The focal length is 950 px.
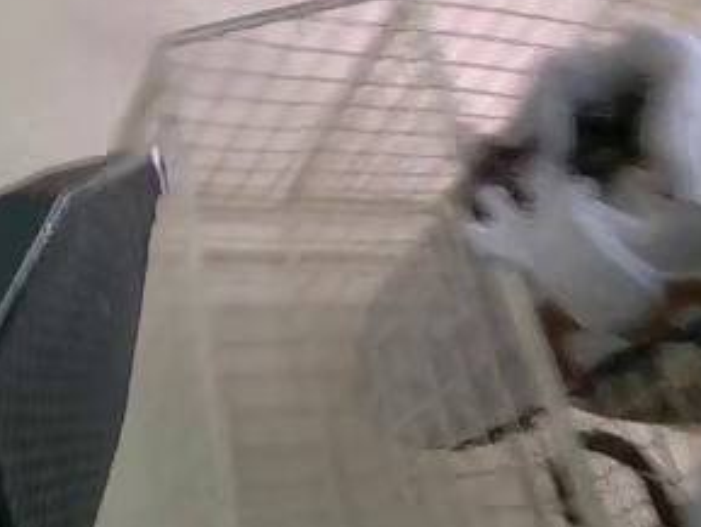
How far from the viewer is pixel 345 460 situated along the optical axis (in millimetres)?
337

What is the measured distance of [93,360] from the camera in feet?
0.276

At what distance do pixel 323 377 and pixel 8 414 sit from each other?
0.286 metres

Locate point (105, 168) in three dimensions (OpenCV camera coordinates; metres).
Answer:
(-0.024, -0.009, 0.091)

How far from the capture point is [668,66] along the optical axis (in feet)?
0.609

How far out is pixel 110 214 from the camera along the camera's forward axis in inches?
3.43

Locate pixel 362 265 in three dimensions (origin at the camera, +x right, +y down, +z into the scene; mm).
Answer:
(5, 0, 380)

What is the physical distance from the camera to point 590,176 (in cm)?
20.9

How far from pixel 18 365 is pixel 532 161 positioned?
16.7 centimetres

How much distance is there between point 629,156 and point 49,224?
0.157 metres

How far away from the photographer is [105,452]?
9.0 centimetres

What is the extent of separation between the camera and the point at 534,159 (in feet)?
0.718

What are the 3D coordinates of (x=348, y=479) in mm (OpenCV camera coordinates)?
(-1, 72, 334)

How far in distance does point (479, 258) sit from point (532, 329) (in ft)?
0.070

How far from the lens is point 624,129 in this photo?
20.6 cm

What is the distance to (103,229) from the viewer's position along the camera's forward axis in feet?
0.281
